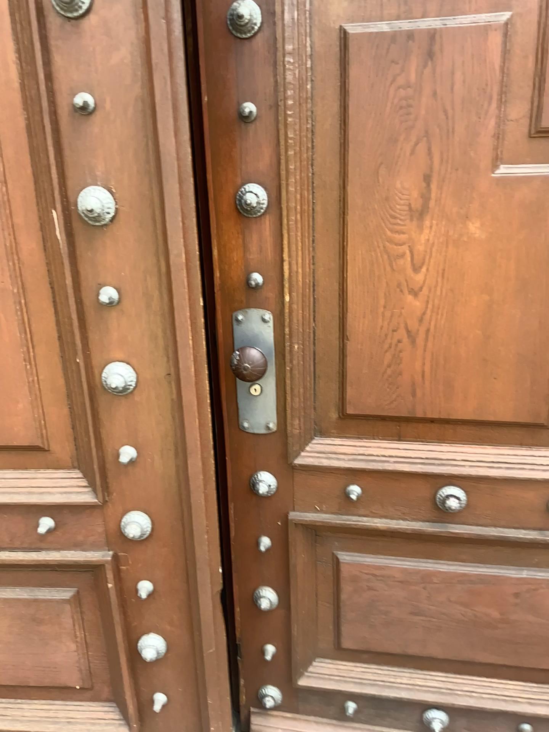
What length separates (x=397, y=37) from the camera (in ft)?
3.35

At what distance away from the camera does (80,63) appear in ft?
3.10

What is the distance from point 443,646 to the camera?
54.8 inches

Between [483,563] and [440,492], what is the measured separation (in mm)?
200

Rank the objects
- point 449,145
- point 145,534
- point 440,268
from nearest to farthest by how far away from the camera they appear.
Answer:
point 449,145
point 440,268
point 145,534

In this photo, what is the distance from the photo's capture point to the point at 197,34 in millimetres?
1072

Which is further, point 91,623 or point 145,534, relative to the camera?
point 91,623

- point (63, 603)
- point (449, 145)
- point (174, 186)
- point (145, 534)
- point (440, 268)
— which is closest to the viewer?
point (174, 186)

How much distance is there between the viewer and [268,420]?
4.19 feet

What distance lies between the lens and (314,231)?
1.16 meters

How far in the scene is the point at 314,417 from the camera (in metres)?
1.28

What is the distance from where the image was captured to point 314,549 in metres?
1.38

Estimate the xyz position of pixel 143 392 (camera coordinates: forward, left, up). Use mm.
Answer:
(1115, 239, -62)

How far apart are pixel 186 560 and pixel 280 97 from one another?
90 centimetres

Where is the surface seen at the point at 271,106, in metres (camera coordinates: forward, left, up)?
(1.09, 0.00, 0.45)

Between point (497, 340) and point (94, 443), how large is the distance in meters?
0.79

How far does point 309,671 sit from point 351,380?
76 centimetres

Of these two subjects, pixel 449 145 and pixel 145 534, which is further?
pixel 145 534

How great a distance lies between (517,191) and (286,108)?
432 millimetres

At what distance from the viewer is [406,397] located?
1.22m

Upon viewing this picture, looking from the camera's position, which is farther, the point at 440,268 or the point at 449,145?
the point at 440,268

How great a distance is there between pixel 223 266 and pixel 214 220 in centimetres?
9

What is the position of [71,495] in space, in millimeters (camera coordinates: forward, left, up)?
(1195, 396, -268)
